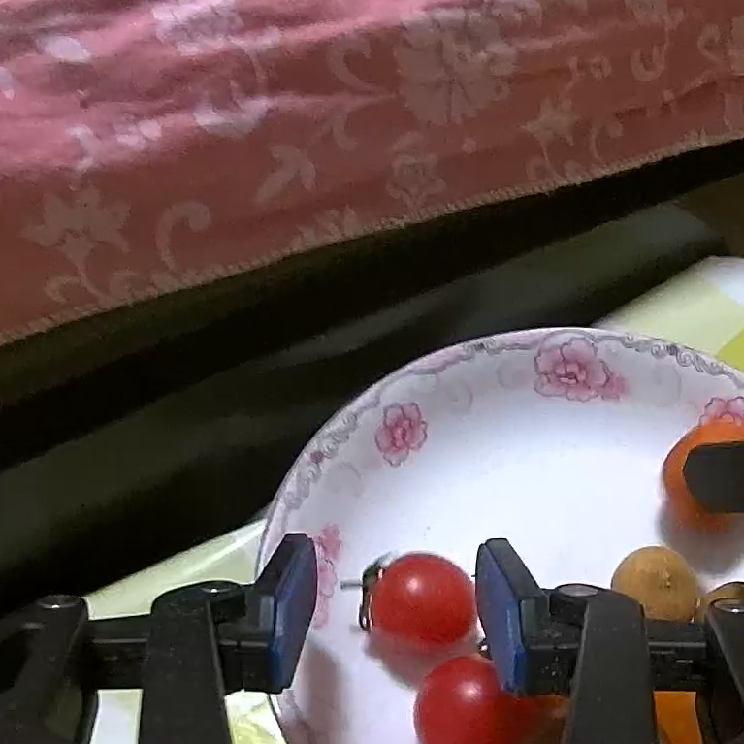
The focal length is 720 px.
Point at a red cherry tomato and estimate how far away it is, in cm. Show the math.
Position in the image: (425, 598)
Edge pixels: (406, 646), (443, 559)
Span in pixels = sqrt((443 - 406)**2 + (646 - 559)**2) = 95 px
Physical span ~ 2.5 cm
Depth = focal length * physical span / span in pixels = 720 * 2.5 / 95 = 18.9 cm
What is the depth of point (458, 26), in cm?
20.1
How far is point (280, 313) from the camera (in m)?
0.217
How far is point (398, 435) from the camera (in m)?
0.224
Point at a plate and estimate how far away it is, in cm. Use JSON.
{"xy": [537, 440], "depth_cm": 23.5}
